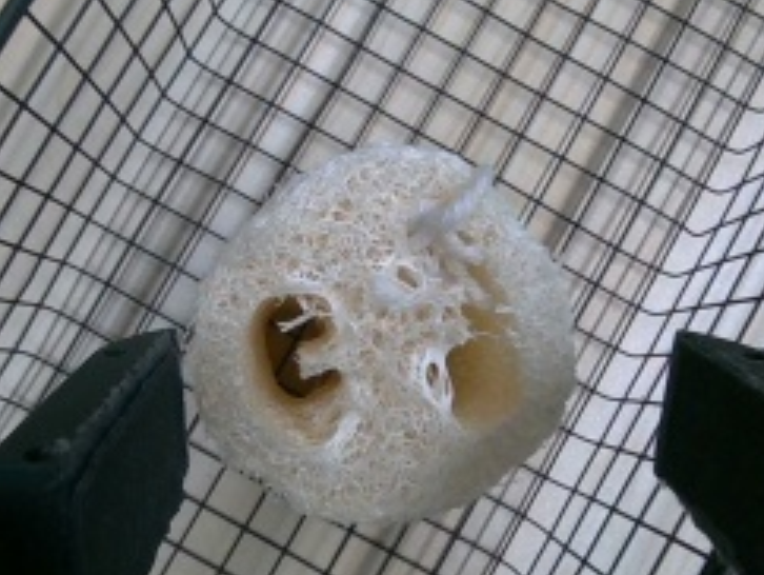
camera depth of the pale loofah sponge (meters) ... 0.11
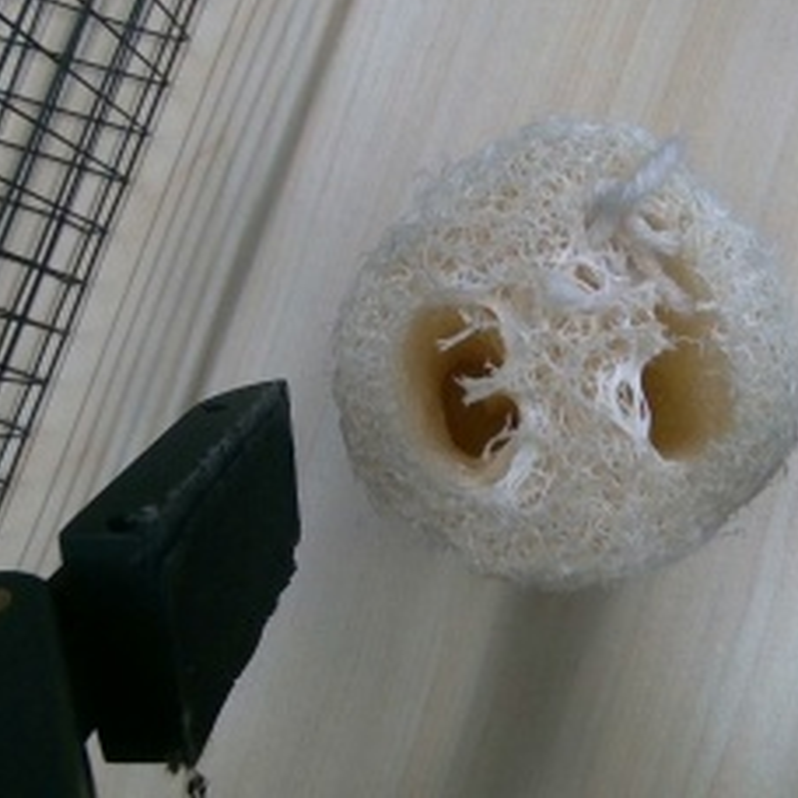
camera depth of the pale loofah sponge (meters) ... 0.10
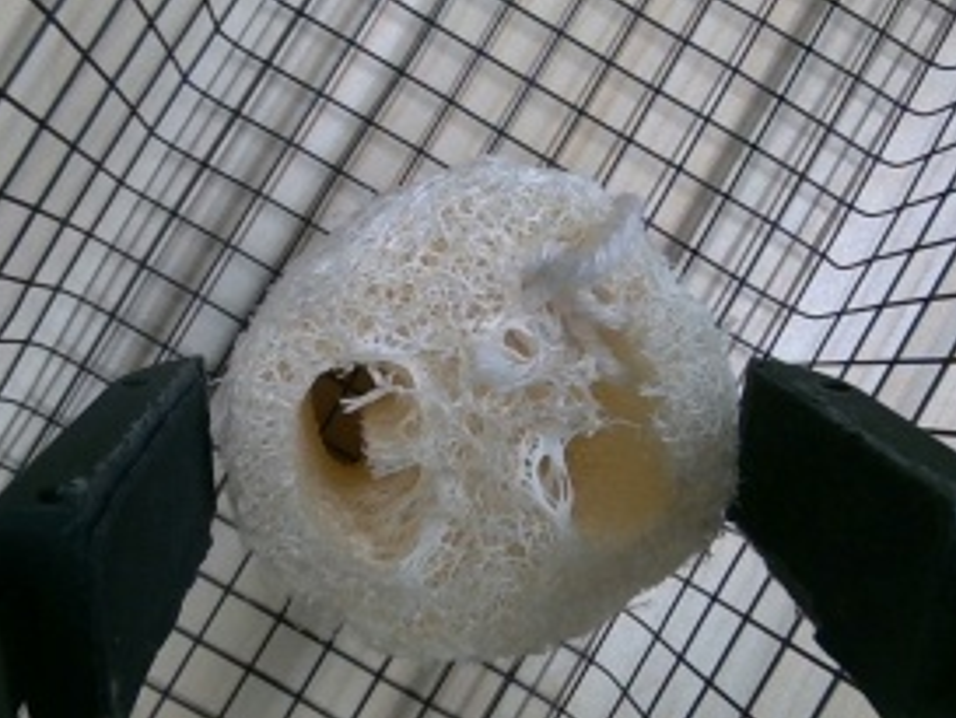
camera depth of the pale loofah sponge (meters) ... 0.09
